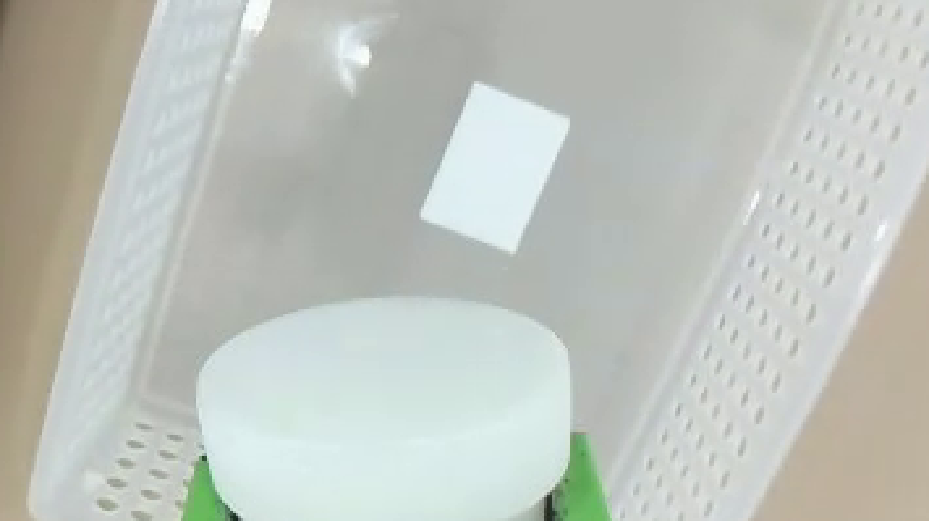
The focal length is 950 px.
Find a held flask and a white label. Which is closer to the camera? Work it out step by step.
Held flask: at (383, 401), depth ~ 12.5 cm
White label: at (495, 163), depth ~ 31.4 cm
Compare the depths: 12.5 < 31.4
Closer to the camera: held flask
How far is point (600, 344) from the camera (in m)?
0.34
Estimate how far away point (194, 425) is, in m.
0.35
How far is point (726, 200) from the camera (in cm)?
31.8
